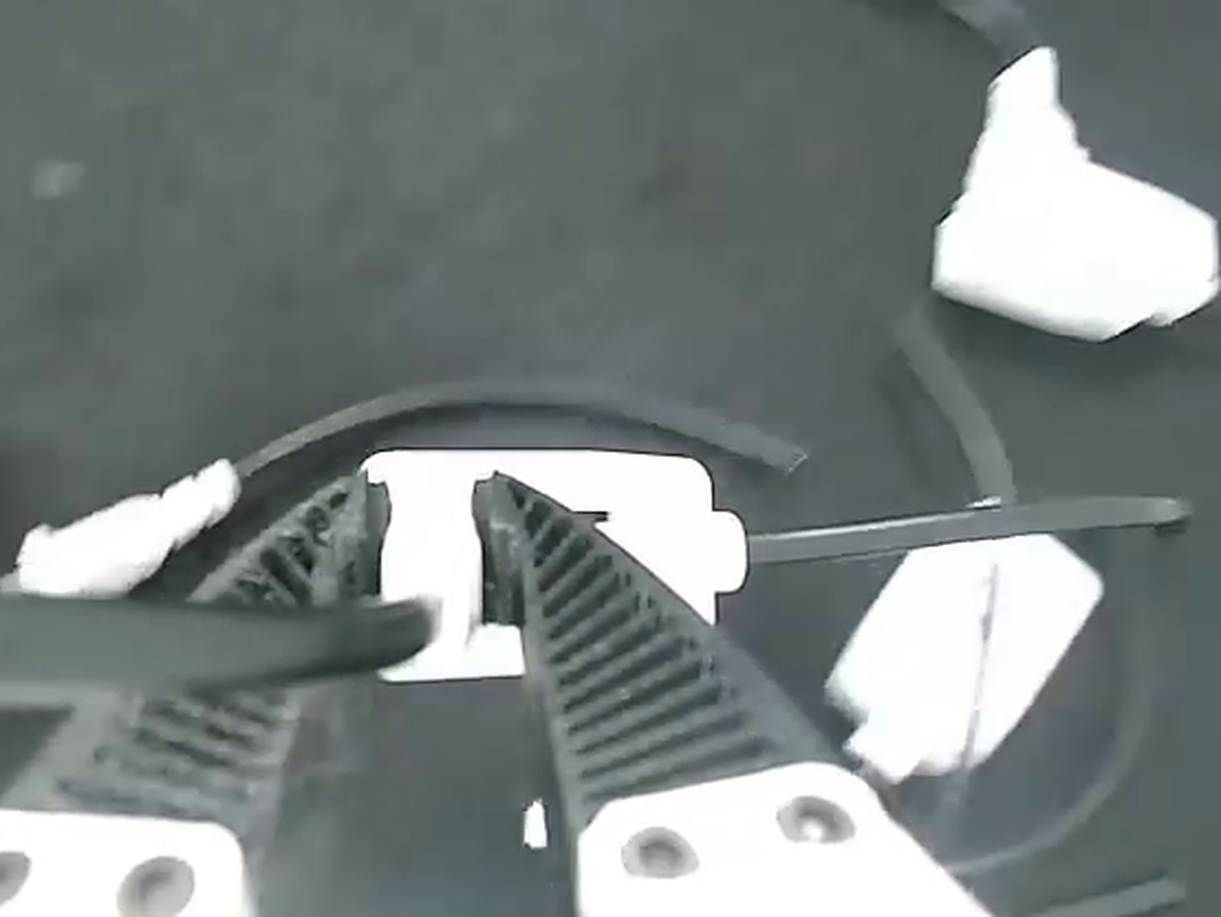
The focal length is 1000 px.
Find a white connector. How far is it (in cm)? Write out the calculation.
Pixel: (102, 554)
Endpoints: (111, 505), (139, 581)
Apparent span = √((139 − 111)² + (581 − 505)²) = 81 px
Real span ≈ 1.6 cm
Depth = focal length × real span ÷ apparent span = 1000 × 1.6 ÷ 81 = 19.8 cm
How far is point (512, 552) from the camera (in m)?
0.119
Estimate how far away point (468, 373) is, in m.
0.232
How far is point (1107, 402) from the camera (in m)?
0.245
